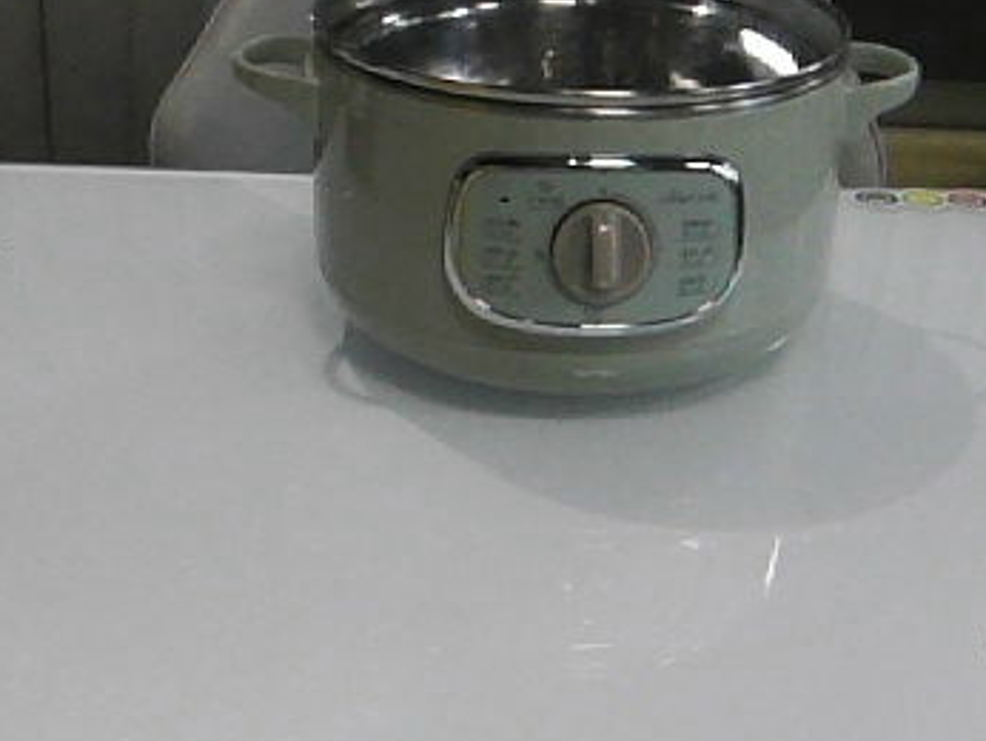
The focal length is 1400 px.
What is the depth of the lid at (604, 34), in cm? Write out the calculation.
Real size: about 22.9 cm
Edges: (317, 34), (847, 34)
Size in the image = 847 - 317 = 530 px
Depth = focal length * real size / size in the image = 1400 * 22.9 / 530 = 60.5 cm
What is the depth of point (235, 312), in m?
0.693
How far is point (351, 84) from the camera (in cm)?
56.7
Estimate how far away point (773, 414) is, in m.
0.626
